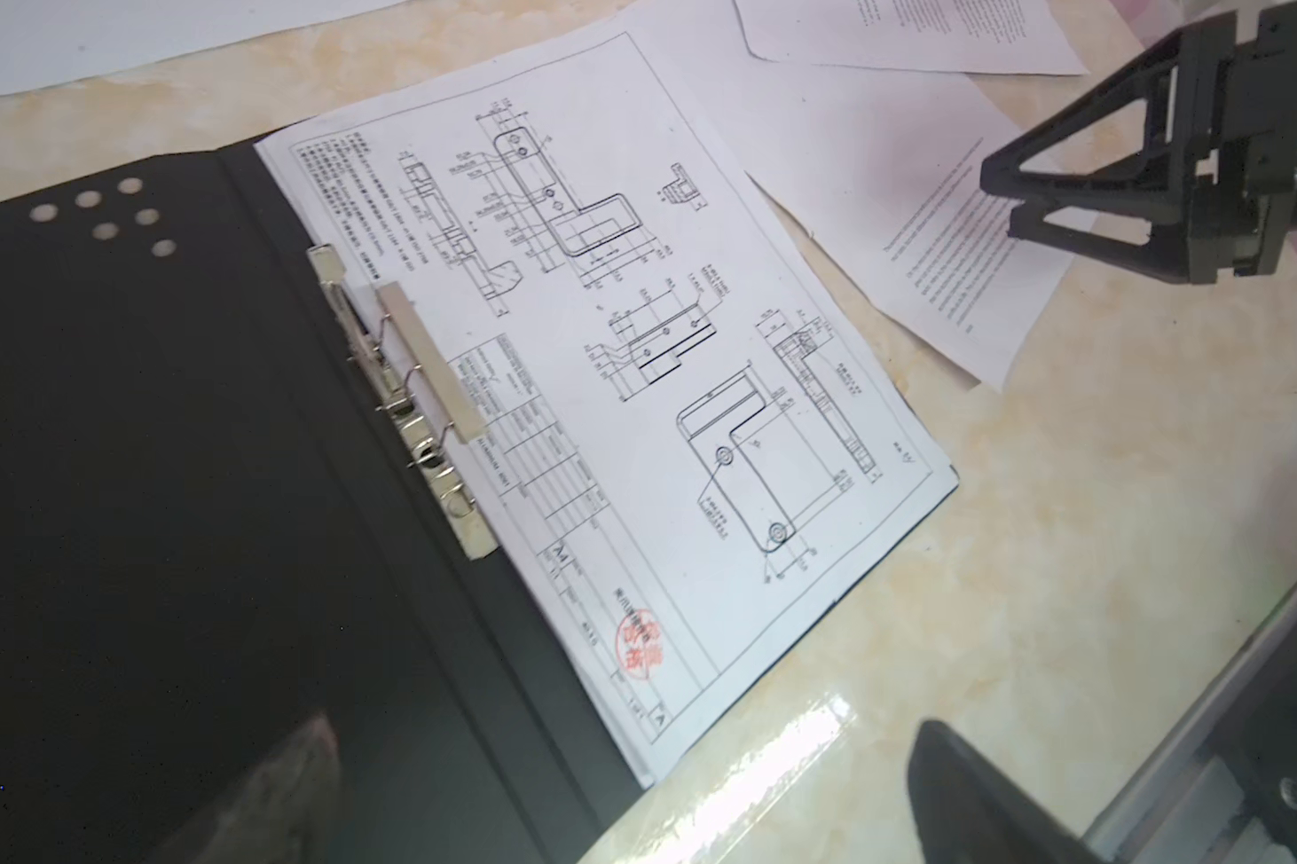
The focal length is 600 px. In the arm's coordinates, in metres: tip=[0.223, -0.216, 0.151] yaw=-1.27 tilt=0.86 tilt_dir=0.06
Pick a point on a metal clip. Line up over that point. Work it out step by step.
Metal clip: pixel (423, 381)
Spot straight below the gripper: (510, 704)
Error right in the image ≈ -0.041 m
Error up in the image ≈ 0.110 m
Image right, in the arm's axes = (cos(yaw), sin(yaw)) = (cos(-1.27), sin(-1.27)) = (0.296, -0.955)
Image up, in the arm's axes = (-sin(yaw), cos(yaw)) = (0.955, 0.296)
Move = error right * image right + error up * image up = -0.041 * (0.296, -0.955) + 0.110 * (0.955, 0.296) = (0.093, 0.072) m
New position = tip + move = (0.223, -0.216) + (0.093, 0.072) = (0.316, -0.144) m
Length of the move = sqrt(0.093^2 + 0.072^2) = 0.118 m
Lined up already (within 0.02 m)? 0.118 >= 0.02, so no
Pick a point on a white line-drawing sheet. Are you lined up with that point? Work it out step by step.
White line-drawing sheet: pixel (663, 399)
Spot straight below the gripper: (510, 704)
Error right in the image ≈ 0.063 m
Error up in the image ≈ 0.119 m
Image right, in the arm's axes = (cos(yaw), sin(yaw)) = (cos(-1.27), sin(-1.27)) = (0.296, -0.955)
Image up, in the arm's axes = (-sin(yaw), cos(yaw)) = (0.955, 0.296)
Move = error right * image right + error up * image up = 0.063 * (0.296, -0.955) + 0.119 * (0.955, 0.296) = (0.132, -0.025) m
New position = tip + move = (0.223, -0.216) + (0.132, -0.025) = (0.355, -0.241) m
Length of the move = sqrt(0.132^2 + (-0.025)^2) = 0.134 m
Lined up (within 0.02 m)? 0.134 >= 0.02, so no
